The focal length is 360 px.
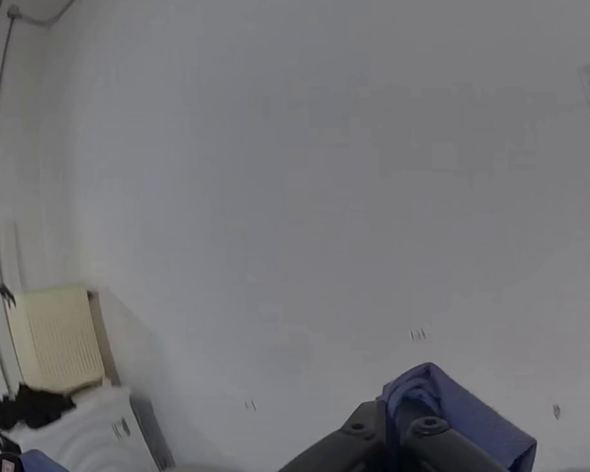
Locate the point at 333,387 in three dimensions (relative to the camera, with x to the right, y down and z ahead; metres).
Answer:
(0.099, 0.449, 1.022)

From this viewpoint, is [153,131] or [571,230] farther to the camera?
[153,131]

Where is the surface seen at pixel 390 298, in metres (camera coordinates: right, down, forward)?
(0.246, 0.166, 0.922)

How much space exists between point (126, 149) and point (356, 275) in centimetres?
113.8

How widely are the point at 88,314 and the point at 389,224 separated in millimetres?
1453

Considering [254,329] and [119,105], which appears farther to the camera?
[119,105]

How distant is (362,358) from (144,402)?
1174mm

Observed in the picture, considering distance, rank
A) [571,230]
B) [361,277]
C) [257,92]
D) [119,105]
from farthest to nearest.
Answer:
[119,105] → [257,92] → [361,277] → [571,230]

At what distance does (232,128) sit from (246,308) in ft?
1.898

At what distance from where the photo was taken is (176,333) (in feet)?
4.472

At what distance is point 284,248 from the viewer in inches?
42.51

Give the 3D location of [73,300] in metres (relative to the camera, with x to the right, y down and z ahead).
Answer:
(-1.042, 0.275, 1.510)

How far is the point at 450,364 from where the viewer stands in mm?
844

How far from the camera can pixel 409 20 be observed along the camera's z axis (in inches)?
33.73

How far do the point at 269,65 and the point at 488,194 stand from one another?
0.767 m

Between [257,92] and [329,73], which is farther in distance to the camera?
[257,92]

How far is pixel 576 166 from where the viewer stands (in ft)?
2.187

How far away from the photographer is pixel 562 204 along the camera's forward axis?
0.691 meters

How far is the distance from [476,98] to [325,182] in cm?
46.2

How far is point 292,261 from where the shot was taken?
1.069 metres

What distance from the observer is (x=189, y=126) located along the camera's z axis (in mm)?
1265

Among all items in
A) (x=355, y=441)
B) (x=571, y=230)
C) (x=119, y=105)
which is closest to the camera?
(x=355, y=441)

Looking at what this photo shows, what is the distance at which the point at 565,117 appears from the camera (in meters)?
0.672
